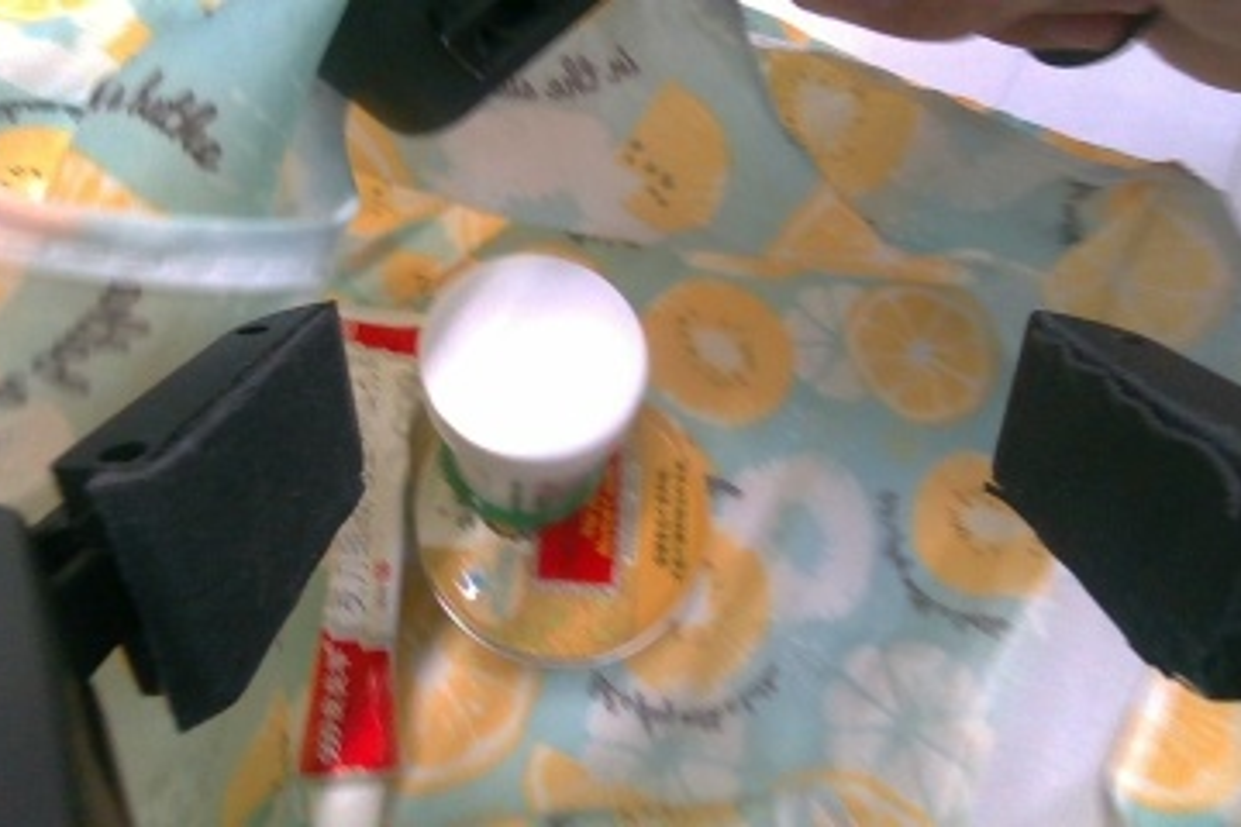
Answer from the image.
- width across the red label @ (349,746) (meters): 0.017
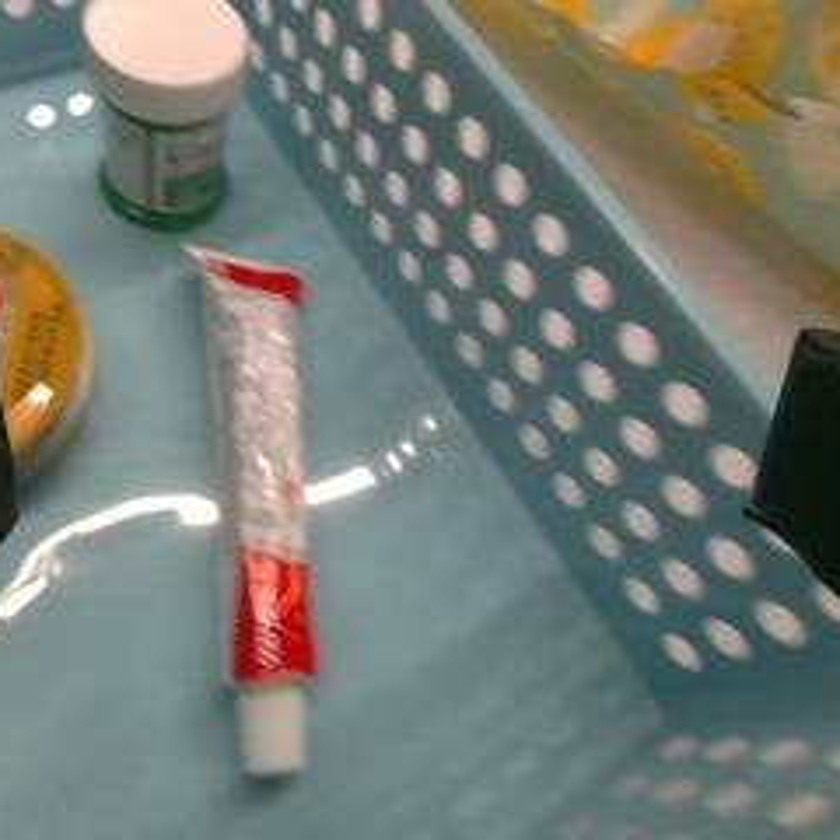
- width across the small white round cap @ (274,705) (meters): 0.013
